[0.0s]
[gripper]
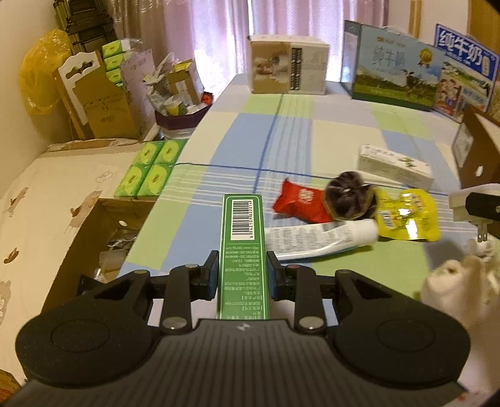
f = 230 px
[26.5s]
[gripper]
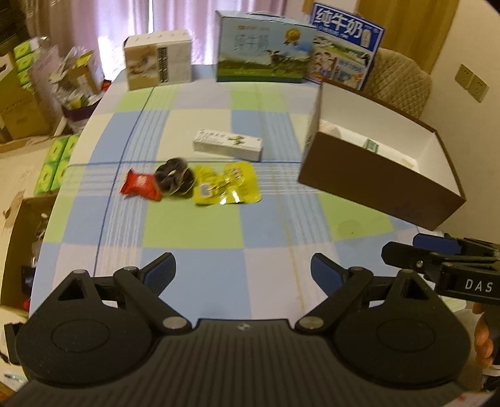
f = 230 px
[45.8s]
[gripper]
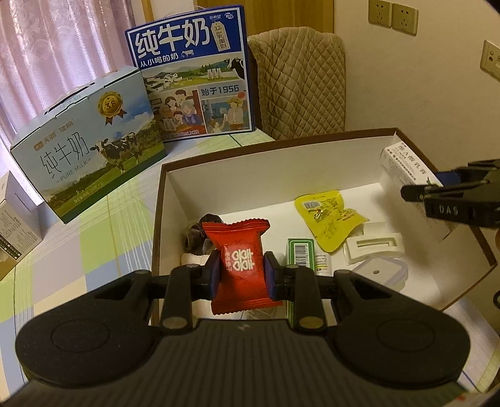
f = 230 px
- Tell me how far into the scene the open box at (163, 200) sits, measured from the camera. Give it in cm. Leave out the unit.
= 24.8
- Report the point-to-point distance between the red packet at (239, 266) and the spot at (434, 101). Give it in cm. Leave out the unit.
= 74.3
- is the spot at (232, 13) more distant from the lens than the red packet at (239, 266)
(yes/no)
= Yes.
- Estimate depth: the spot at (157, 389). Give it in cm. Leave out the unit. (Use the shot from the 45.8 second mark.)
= 3.5
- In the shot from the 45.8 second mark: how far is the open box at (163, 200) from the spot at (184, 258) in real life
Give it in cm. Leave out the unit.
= 7.4
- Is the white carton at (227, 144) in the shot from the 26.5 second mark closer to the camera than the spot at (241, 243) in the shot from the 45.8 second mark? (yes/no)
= No.
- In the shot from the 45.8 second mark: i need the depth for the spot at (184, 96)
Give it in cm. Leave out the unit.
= 43.3
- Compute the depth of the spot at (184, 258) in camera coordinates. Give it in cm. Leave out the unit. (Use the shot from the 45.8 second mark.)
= 26.5
